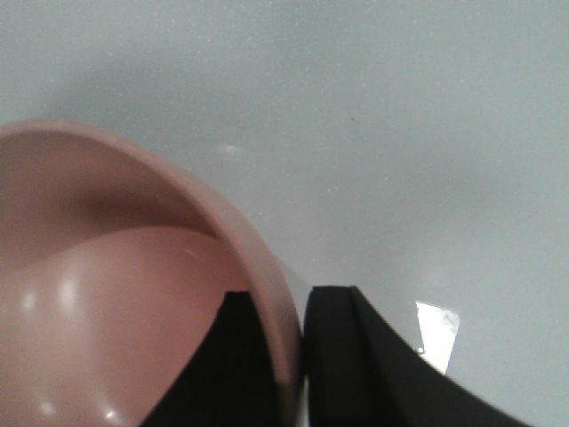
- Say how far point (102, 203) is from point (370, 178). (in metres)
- About 0.098 metres
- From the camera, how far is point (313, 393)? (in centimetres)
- About 8.2 centimetres
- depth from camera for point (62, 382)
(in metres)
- About 0.150 metres
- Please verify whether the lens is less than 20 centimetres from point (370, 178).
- Yes
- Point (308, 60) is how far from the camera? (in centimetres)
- About 17.2 centimetres
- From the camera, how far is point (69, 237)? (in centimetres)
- About 15.3 centimetres
